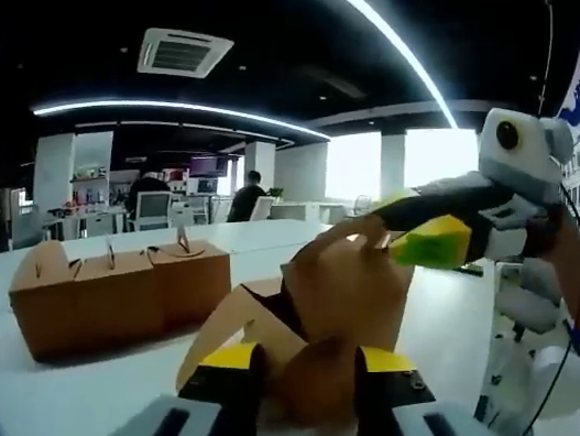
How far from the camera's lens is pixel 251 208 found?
2.626 metres

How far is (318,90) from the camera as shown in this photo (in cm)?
340.2

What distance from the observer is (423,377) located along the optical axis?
15.1 cm

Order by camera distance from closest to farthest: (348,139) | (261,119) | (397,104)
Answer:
1. (397,104)
2. (261,119)
3. (348,139)

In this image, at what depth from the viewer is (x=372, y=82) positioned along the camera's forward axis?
9.681 ft

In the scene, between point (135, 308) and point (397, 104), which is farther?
point (397, 104)

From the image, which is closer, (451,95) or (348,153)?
(451,95)

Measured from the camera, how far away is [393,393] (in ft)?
0.179

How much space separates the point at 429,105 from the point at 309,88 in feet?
6.745

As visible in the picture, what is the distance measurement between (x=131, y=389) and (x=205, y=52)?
2.687 meters

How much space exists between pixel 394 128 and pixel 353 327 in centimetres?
501.0

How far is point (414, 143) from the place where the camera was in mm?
3962

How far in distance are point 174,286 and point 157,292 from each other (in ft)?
0.071

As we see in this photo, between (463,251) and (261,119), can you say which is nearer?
(463,251)

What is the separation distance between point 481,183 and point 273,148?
19.948ft

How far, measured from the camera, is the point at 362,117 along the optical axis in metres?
4.006

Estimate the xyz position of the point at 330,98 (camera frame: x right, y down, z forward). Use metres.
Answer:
(0.682, -2.121, 3.671)

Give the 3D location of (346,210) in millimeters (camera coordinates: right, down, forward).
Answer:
(1145, -154, 4667)

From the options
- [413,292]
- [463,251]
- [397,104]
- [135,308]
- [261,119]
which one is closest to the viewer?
[463,251]

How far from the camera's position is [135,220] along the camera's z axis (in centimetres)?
220.5

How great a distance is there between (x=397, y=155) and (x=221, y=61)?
3.620 meters

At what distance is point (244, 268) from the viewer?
1.581ft

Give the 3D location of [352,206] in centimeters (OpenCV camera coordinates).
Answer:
(131.1, -25.3, 475.7)
